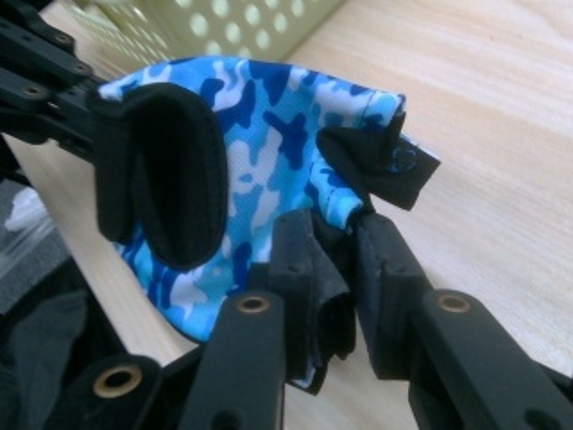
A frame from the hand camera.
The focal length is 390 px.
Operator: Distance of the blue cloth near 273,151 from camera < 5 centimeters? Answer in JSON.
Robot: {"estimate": false}
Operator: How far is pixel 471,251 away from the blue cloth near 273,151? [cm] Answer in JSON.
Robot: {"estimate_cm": 9}
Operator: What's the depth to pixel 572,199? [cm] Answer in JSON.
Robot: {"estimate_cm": 14}
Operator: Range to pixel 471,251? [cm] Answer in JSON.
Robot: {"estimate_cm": 15}
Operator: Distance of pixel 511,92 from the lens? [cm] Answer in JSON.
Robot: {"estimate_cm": 17}
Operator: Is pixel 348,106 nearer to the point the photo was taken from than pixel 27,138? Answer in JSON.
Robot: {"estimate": true}
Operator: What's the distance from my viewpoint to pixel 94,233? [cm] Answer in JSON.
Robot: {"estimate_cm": 22}
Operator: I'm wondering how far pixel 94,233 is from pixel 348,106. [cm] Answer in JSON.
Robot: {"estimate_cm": 18}
